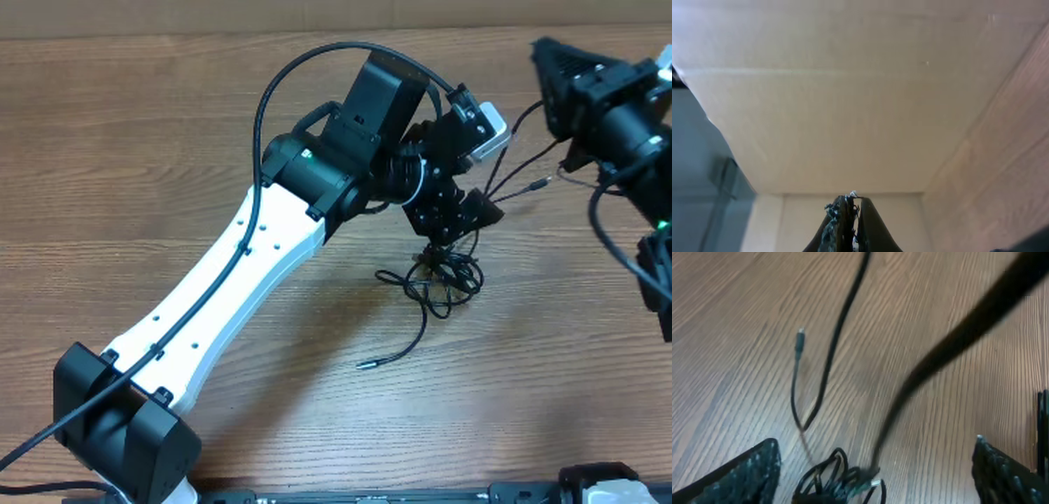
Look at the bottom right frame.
[request] Which way should I jog the tool to line it up with the plug at (798, 342), left or right?
[reply] Left
[request] Determine the axial distance between the fingertips and the plug at (798, 342). Don't use digits.
[reply] Two hundred ninety-eight millimetres
